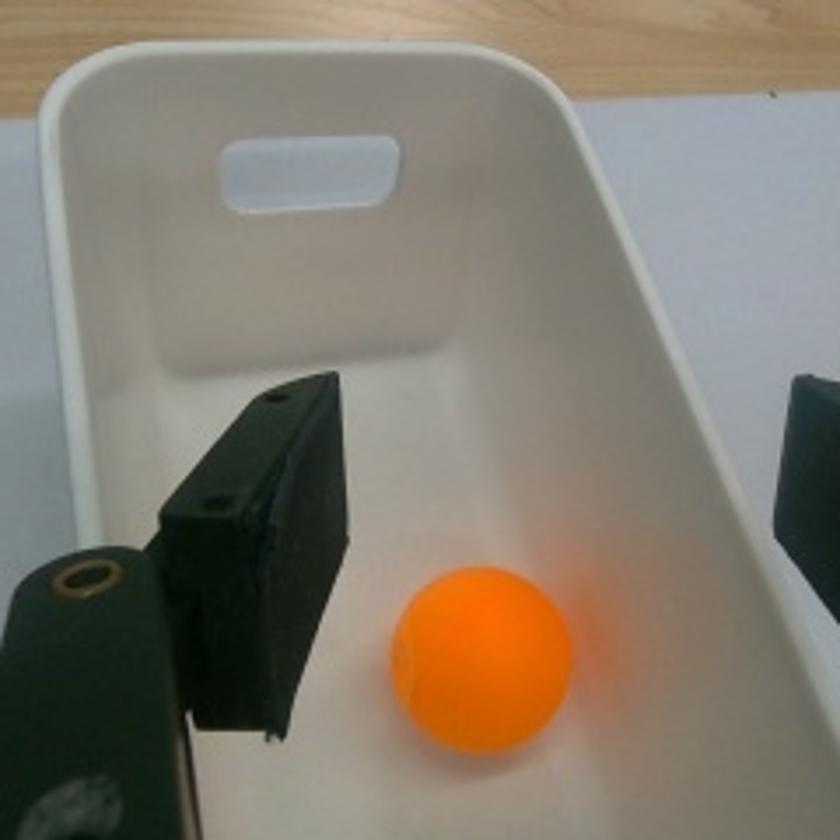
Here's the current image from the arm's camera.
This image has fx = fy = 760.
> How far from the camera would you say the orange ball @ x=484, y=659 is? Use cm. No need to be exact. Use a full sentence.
The distance between the lens and the orange ball @ x=484, y=659 is 17 centimeters.
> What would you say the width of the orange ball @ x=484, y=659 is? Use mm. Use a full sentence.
A grasp on the orange ball @ x=484, y=659 requires a jaw opening of about 40 millimeters.
